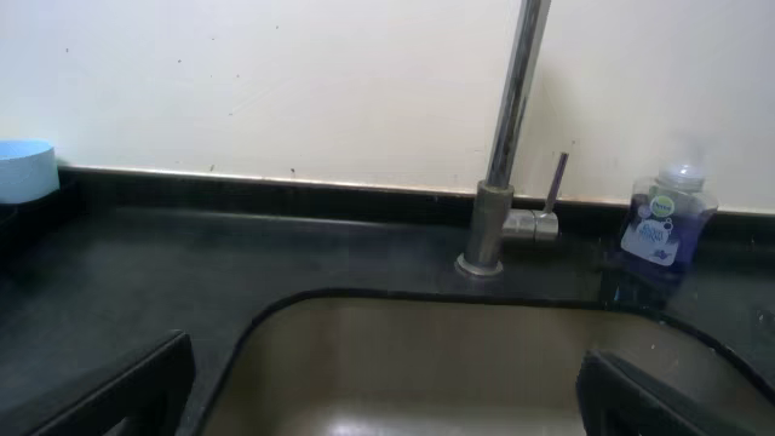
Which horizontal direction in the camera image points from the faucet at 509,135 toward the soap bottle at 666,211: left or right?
right

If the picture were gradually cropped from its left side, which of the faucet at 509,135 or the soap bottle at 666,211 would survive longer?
the soap bottle

